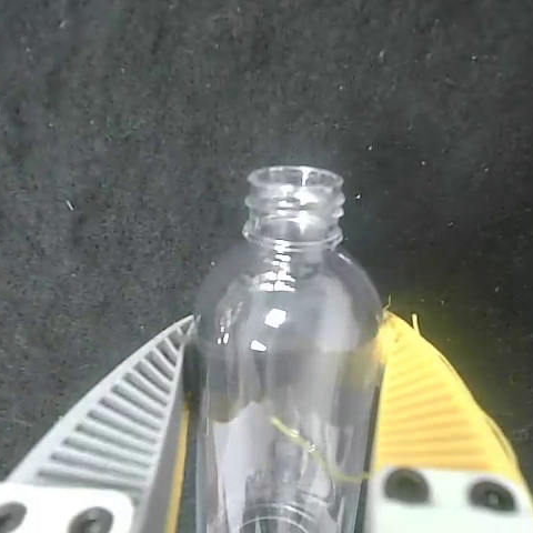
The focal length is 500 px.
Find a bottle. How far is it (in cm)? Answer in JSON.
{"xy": [289, 310], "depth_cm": 10.6}
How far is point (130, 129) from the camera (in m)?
0.143
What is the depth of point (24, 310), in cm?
15.9
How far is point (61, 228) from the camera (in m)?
0.152
